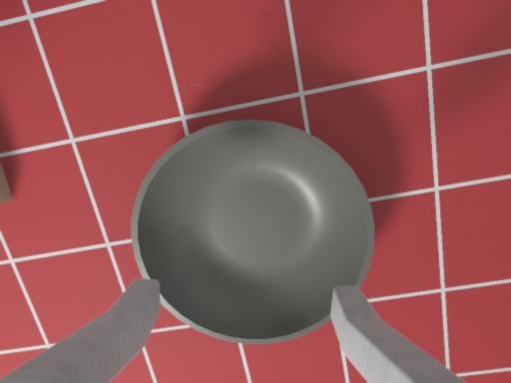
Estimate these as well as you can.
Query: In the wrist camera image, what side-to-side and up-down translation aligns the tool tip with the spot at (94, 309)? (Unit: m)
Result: left by 0.091; down by 0.053
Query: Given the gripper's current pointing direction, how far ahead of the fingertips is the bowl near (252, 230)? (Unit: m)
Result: 0.062
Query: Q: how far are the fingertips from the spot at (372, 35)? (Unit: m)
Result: 0.127
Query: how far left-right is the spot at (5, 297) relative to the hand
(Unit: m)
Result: left by 0.144
